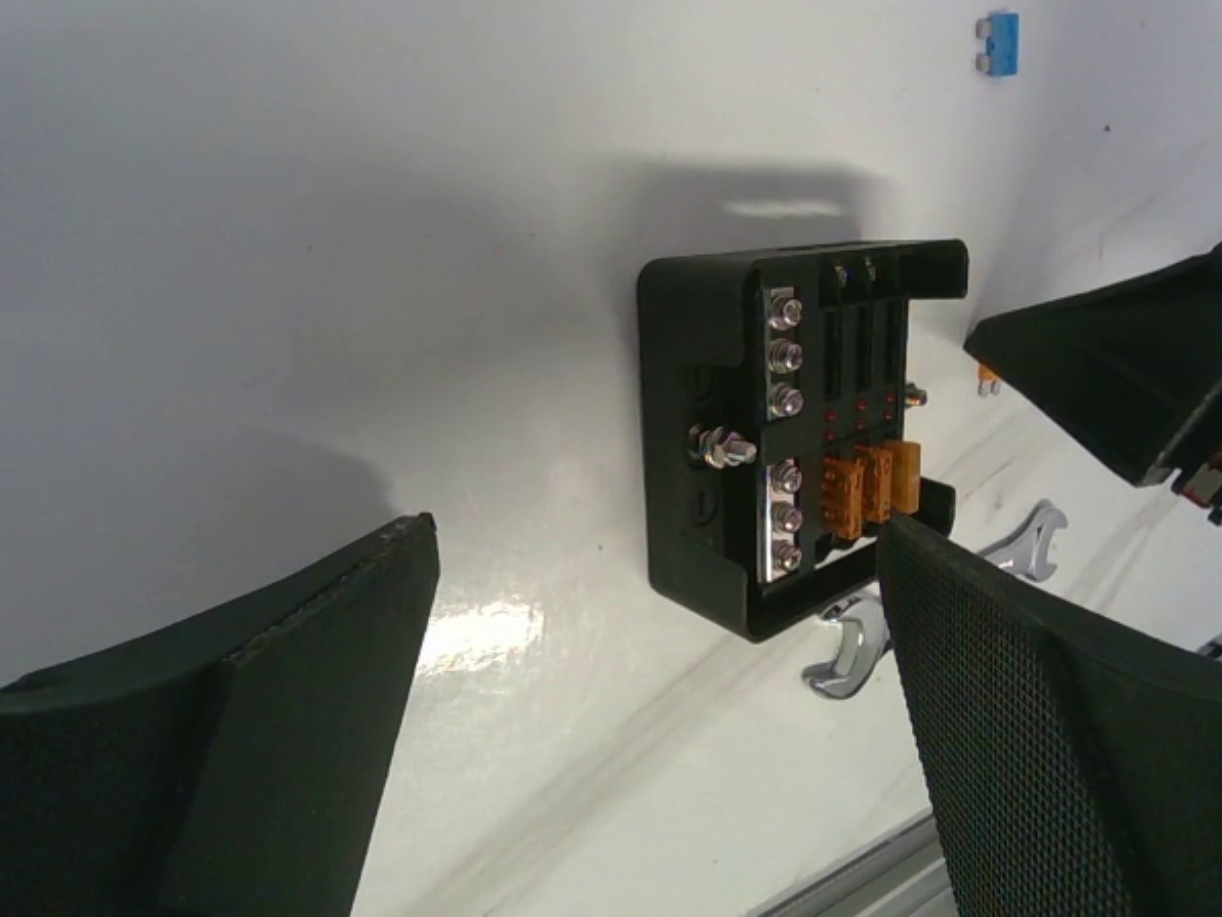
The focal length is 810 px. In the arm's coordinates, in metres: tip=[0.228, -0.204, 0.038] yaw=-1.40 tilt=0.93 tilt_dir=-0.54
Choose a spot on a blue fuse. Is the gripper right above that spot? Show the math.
Blue fuse: pixel (999, 29)
Where the gripper would land: (527, 485)
Error right in the picture ~ 0.178 m
Error up in the picture ~ 0.119 m
Picture right, in the arm's axes = (cos(yaw), sin(yaw)) = (cos(-1.40), sin(-1.40)) = (0.170, -0.985)
Picture up, in the arm's axes = (-sin(yaw), cos(yaw)) = (0.985, 0.170)
Move = error right * picture right + error up * picture up = 0.178 * (0.170, -0.985) + 0.119 * (0.985, 0.170) = (0.147, -0.155) m
Target = tip + move = (0.228, -0.204) + (0.147, -0.155) = (0.375, -0.359) m
Length of the move = sqrt(0.147**2 + (-0.155)**2) = 0.214 m
Lined up (within 0.02 m)? 0.214 >= 0.02, so no
